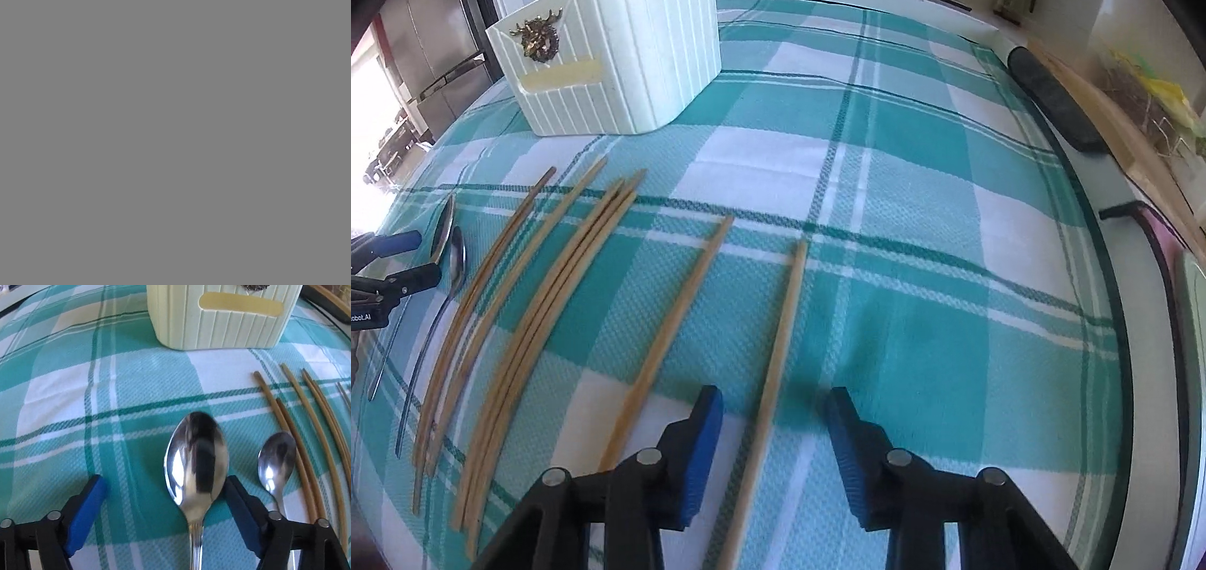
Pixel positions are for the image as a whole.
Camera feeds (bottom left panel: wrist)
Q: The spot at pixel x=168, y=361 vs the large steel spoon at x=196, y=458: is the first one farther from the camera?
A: Yes.
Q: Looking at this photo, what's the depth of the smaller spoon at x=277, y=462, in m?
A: About 0.108 meters.
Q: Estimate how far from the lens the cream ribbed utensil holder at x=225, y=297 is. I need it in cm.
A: Its depth is about 12.9 centimeters.
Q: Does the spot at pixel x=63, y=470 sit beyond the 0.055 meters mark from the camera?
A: Yes.
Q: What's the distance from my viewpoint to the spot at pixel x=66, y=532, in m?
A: Roughly 0.058 meters from the viewpoint.
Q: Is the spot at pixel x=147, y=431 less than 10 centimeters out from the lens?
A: No.
